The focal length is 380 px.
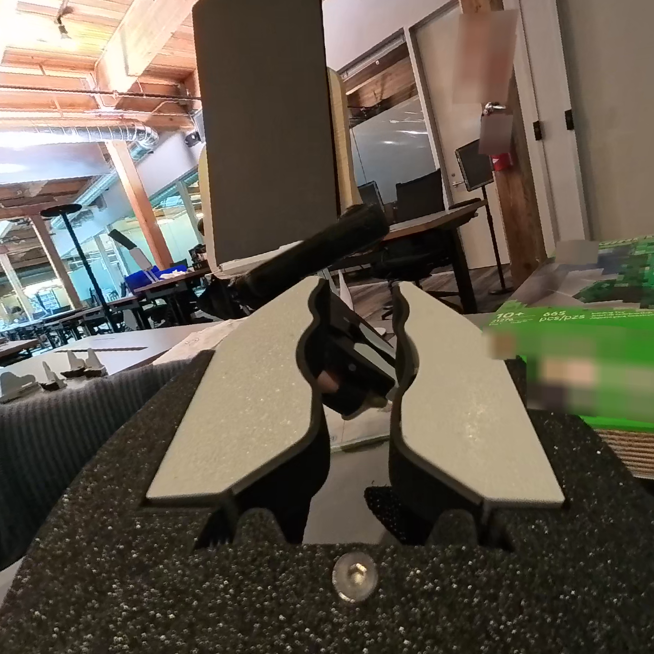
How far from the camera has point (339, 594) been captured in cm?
5.0

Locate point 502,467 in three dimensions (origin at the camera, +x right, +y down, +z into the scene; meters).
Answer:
(0.031, 0.024, 0.066)

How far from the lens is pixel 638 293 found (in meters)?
0.236

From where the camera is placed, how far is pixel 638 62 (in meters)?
2.528

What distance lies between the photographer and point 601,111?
277.4 cm

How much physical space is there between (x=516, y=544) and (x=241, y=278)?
26.4 cm

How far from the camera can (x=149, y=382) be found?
259mm

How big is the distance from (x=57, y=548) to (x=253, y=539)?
28mm

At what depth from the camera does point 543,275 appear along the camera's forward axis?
0.344 metres

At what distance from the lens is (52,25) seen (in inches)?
151.22

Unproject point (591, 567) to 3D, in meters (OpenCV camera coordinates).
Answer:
(0.038, 0.034, 0.053)

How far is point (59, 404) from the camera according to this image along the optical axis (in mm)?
244

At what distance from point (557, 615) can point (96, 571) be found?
61 mm

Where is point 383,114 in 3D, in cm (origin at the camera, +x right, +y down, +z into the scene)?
(62.4, -229.7, 398.2)

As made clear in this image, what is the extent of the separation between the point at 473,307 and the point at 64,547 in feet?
7.236

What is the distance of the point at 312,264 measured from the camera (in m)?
0.275

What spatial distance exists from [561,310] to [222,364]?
0.809ft
